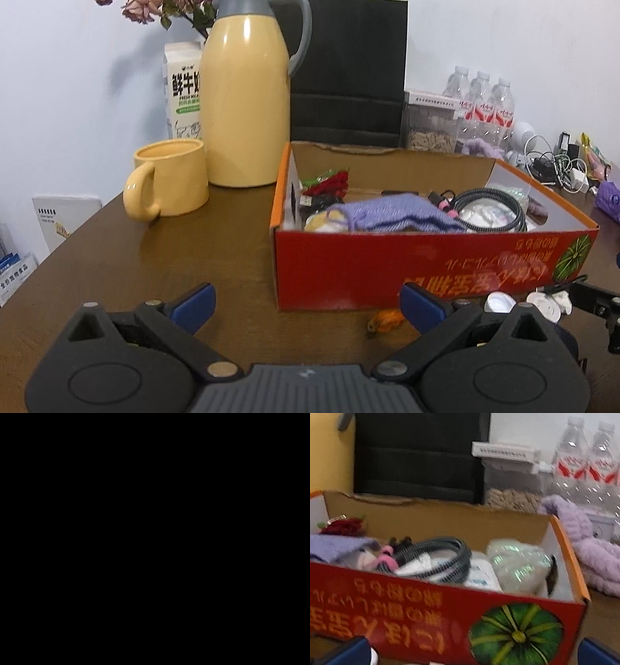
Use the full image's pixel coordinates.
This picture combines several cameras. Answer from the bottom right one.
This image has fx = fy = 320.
[request] Looking at this photo, what's the depth of the shiny packet @ [517, 561]? I need it in centimeters. Leave out the unit.
[reply] 29.8
[request] What's the range from the camera to the purple headband @ [604, 554]? I need it in centimeters. Leave out the unit.
[reply] 34.8
[request] In this picture, how far from the camera is the point at [382, 579]? I need it in centimeters. Leave out the unit.
[reply] 19.3
